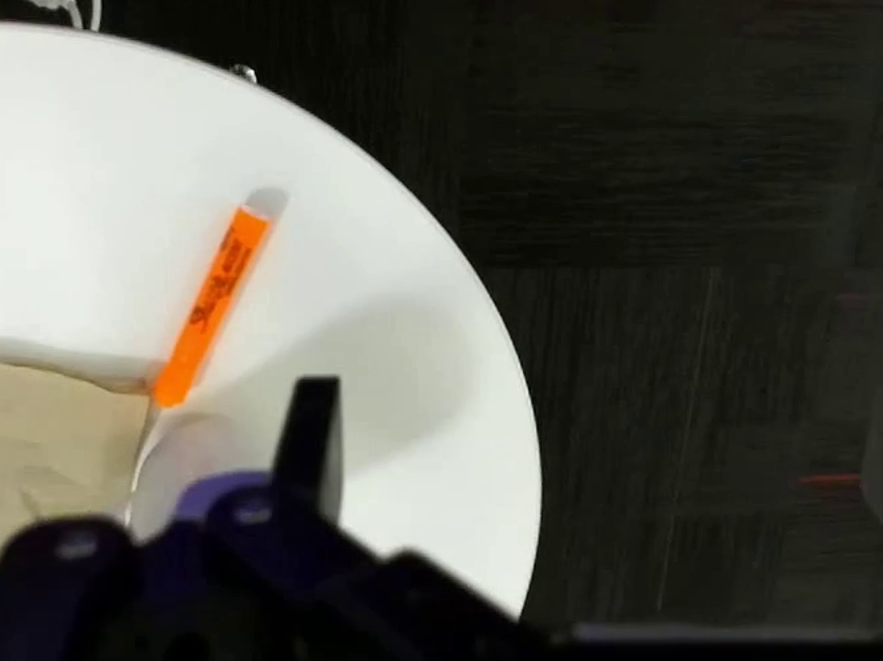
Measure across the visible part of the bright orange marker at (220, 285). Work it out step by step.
Physical size ≈ 12.3 cm
Endpoints: (163, 407), (255, 212)
Apparent size = √((255 - 163)² + (407 - 212)²) = 216 px
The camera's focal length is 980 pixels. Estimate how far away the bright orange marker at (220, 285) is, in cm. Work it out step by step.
Depth = focal length · physical size / apparent size = 980 · 12.3 / 216 = 55.8 cm
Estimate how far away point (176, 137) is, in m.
0.503
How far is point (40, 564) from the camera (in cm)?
10.3
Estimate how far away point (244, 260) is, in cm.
52.7
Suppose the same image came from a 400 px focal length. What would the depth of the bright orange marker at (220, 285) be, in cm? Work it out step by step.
Depth = focal length · physical size / apparent size = 400 · 12.3 / 216 = 22.8 cm
